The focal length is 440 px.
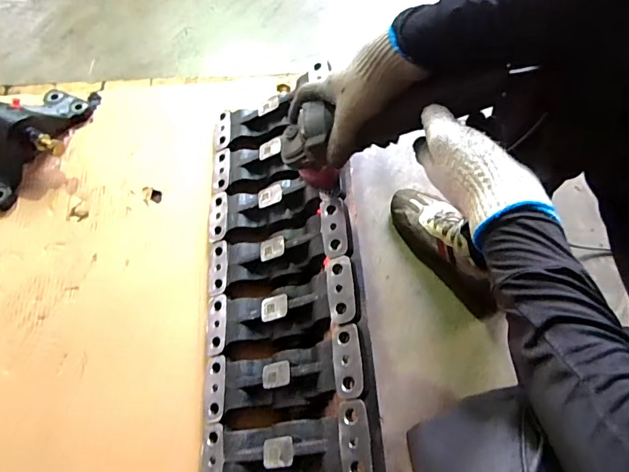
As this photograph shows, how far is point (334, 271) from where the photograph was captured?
536 mm

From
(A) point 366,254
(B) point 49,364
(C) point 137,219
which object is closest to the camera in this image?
(B) point 49,364

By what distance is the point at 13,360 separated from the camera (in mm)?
616

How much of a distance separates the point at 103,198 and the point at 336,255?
40.3 cm

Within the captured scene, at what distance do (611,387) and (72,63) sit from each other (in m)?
1.106

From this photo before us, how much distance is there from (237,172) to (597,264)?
650mm

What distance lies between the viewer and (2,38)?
39.06 inches

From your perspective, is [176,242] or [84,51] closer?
[176,242]

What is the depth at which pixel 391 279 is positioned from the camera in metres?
0.779

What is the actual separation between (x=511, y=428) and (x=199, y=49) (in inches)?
37.99

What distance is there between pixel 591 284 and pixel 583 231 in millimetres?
628

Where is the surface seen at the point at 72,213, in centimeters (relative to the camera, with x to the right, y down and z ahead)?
(-36.9, -3.4, 70.1)

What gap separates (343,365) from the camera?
19.22 inches

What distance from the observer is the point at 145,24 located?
40.23 inches

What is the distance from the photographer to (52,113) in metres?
0.750

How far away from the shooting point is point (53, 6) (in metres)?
1.041

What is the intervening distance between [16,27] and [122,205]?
0.613 m

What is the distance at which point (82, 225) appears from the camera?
69.3 cm

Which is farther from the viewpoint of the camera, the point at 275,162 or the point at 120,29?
the point at 120,29

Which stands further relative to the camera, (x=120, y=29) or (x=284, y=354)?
(x=120, y=29)

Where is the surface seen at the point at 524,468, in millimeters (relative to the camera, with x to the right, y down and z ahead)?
(122, 135, 246)

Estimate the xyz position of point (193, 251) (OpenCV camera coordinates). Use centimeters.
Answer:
(-18.8, 2.4, 70.4)

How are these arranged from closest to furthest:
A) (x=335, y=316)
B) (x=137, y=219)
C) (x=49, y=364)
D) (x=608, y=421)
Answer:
1. (x=608, y=421)
2. (x=335, y=316)
3. (x=49, y=364)
4. (x=137, y=219)
